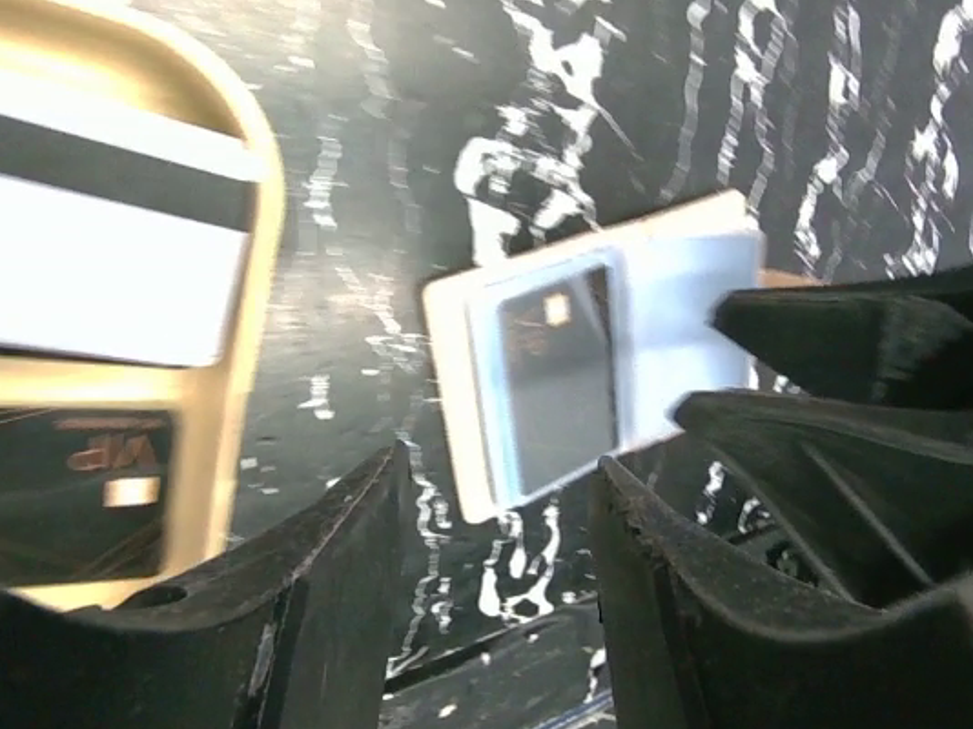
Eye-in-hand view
1. Figure out whether the black VIP credit card at (x=50, y=494) lies left or right of the hand.
left
2. how far ahead of the gripper tips is the black VIP credit card at (x=50, y=494) along its axis
Report lengths in millimetres.
around 20 millimeters
